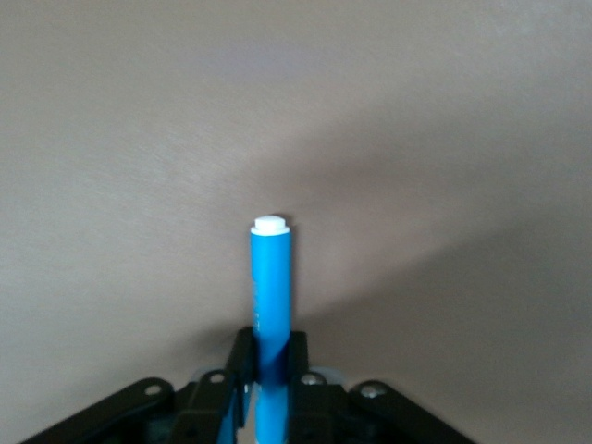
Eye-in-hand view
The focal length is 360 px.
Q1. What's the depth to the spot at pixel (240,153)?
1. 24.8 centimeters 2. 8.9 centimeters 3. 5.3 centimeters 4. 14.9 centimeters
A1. 4

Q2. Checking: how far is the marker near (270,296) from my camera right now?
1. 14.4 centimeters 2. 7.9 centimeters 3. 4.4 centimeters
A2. 1

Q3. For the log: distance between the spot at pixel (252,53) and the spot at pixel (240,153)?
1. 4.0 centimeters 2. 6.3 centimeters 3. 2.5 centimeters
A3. 1

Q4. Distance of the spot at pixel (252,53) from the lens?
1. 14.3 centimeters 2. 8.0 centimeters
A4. 1

